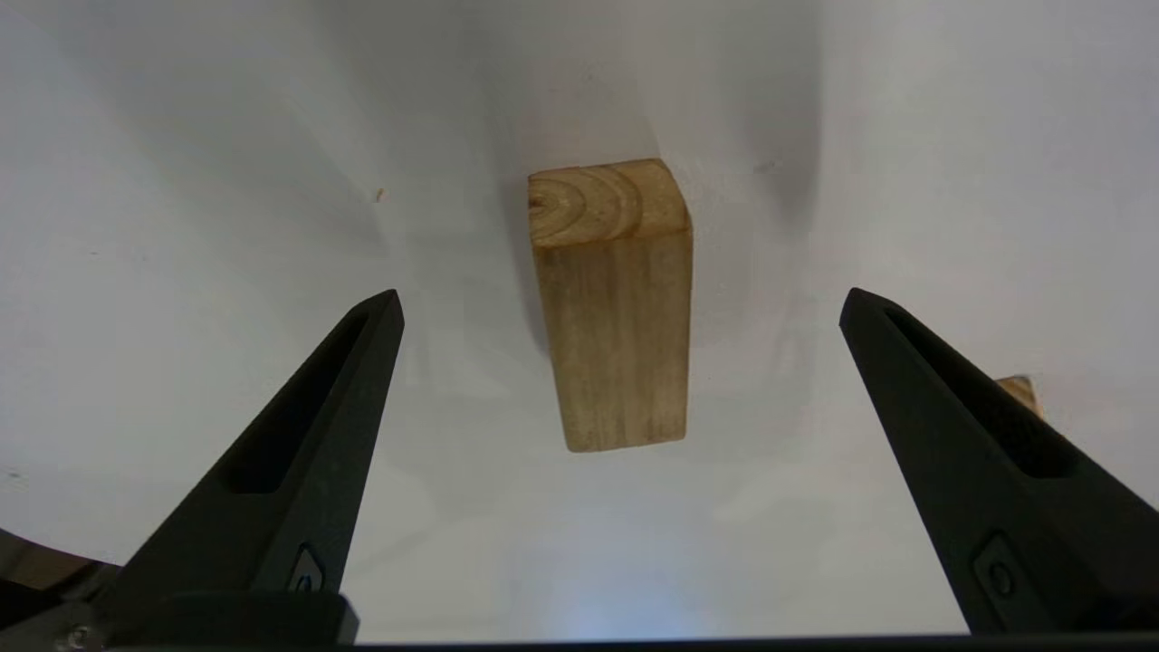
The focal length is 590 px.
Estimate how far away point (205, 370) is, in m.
0.154
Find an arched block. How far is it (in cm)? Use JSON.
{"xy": [616, 307], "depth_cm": 11.3}
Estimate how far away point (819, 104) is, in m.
0.122
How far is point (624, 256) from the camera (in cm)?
10.5
